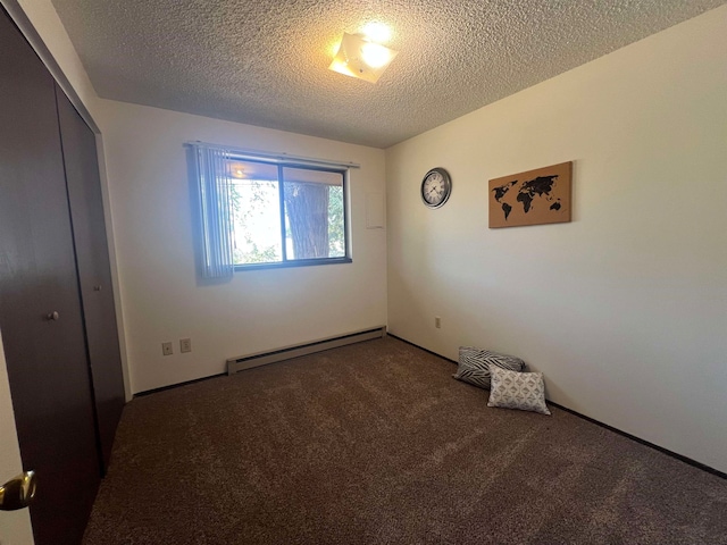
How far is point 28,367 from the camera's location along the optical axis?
94cm

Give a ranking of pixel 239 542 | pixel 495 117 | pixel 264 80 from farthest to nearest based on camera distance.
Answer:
pixel 495 117, pixel 264 80, pixel 239 542

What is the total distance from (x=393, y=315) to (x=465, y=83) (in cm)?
253

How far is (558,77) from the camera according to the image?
203 cm

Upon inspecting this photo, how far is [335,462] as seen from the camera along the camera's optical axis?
1688mm

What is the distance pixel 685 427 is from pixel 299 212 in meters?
3.30

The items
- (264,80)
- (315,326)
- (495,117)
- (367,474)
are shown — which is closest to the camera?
(367,474)

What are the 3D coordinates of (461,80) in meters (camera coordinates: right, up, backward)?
(0.68, 1.34, -2.07)

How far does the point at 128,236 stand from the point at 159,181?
0.51 metres

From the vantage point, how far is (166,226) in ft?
8.20

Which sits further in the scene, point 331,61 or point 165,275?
point 165,275

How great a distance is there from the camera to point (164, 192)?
97.2 inches

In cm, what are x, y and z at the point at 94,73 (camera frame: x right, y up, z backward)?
(-172, 128, -191)

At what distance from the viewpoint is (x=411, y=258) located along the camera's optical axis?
3.40 meters

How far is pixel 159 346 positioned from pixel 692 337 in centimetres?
364

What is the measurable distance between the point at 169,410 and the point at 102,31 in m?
2.40

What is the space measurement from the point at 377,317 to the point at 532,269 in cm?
197

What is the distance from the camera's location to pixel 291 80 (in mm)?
2033

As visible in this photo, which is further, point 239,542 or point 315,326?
point 315,326

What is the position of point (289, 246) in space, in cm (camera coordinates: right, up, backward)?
(-80, 27, -318)

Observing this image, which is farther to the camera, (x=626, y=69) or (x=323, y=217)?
(x=323, y=217)

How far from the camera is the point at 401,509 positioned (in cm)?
138

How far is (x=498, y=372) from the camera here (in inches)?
89.4
